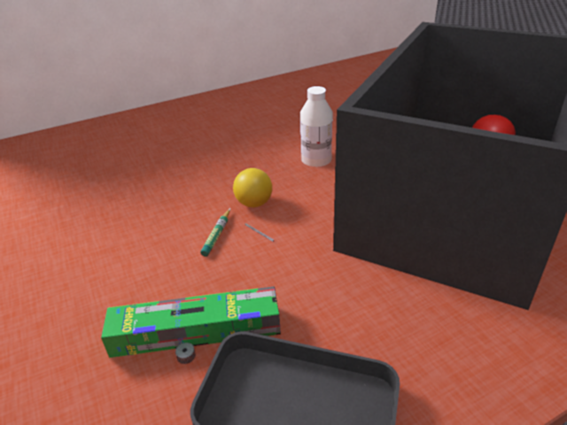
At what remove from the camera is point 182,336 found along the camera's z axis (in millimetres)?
556

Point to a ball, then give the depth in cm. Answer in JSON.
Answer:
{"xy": [252, 188], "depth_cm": 74.6}

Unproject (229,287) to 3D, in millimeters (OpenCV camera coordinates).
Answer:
(-72, 100, 646)

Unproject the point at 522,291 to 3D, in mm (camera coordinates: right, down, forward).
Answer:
(288, 96, 582)

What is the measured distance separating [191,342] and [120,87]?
723 mm

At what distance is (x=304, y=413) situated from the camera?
1.619 feet

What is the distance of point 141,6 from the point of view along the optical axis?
101.7 centimetres

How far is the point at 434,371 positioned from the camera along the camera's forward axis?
53.0 cm

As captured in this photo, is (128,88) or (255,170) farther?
(128,88)

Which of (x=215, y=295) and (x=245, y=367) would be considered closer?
(x=245, y=367)

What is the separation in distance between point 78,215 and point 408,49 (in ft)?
1.932

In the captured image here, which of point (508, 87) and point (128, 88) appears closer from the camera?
point (508, 87)

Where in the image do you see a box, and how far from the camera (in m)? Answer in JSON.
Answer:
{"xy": [189, 320], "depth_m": 0.554}

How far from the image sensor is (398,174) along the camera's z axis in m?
0.573

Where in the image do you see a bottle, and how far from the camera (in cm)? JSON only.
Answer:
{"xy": [316, 129], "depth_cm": 83.7}

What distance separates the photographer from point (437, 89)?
34.17 inches

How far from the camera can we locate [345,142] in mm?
582

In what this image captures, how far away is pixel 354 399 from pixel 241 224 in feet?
1.107

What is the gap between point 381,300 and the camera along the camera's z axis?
616 mm

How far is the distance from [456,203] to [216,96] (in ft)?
2.450

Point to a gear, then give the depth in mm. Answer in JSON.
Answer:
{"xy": [185, 353], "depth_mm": 548}
